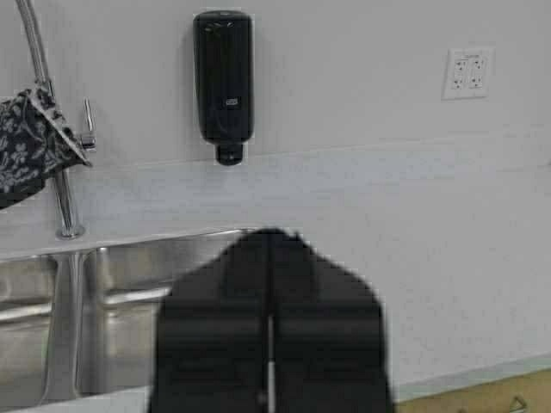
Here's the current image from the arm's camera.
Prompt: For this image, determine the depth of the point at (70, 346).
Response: The camera is 32.3 inches from the point at (70, 346).

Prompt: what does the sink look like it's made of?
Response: It looks like stainless steel.

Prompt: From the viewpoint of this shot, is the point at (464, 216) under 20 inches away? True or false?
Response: false

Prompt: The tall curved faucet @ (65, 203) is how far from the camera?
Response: Around 40.5 inches.

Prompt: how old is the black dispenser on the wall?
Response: can't tell from a photo

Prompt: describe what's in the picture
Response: A black gripper is over a white countertop with a double-basin sink, a faucet with a patterned dark cloth hanging on it, a black wall dispenser and a white wall outlet.

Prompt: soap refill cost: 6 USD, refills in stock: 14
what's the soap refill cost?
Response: The soap refill costs 6 USD.

